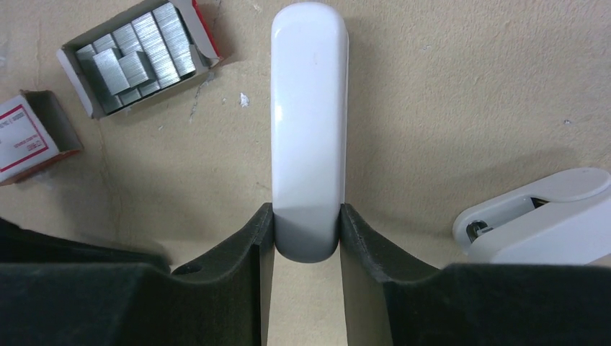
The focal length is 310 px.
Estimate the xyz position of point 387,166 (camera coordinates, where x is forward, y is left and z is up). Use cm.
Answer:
(16.0, -3.9, 0.6)

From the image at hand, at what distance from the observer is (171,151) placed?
17.9 centimetres

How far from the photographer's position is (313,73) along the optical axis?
11.4 centimetres

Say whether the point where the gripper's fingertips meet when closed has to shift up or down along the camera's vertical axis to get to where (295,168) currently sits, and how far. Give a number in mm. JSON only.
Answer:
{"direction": "up", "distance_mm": 19}

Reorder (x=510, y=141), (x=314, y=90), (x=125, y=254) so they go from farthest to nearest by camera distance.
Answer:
(x=125, y=254)
(x=510, y=141)
(x=314, y=90)

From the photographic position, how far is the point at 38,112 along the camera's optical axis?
17.2 cm

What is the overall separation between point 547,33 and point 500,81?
2.5cm

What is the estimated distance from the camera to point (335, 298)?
189 mm

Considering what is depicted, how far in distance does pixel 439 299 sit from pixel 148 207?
19.4 centimetres

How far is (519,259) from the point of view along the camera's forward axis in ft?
0.400

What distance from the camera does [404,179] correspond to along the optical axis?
0.160 m

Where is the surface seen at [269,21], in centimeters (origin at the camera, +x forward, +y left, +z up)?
(15.0, 2.0, 7.5)

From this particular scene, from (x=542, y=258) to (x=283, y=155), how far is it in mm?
109

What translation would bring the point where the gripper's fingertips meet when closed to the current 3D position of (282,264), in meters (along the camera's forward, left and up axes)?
(0.039, 0.016, -0.037)

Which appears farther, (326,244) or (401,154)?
(401,154)

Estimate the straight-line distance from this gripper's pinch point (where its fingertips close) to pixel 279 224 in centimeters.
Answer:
2.3

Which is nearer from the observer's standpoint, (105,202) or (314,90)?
(314,90)

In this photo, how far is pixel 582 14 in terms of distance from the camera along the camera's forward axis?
0.417 ft

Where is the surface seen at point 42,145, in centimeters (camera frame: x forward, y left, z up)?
(17.6, 15.3, 1.8)

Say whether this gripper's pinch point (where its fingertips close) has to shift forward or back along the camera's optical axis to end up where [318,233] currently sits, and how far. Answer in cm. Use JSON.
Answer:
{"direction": "back", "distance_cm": 2.0}

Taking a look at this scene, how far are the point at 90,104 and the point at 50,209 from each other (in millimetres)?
97

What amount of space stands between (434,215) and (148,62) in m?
0.166

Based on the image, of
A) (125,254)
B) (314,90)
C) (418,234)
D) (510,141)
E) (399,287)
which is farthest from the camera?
(125,254)

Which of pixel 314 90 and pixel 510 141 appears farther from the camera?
pixel 510 141

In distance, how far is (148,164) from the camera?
0.185 m

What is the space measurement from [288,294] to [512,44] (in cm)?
17.6

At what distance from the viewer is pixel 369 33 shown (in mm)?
143
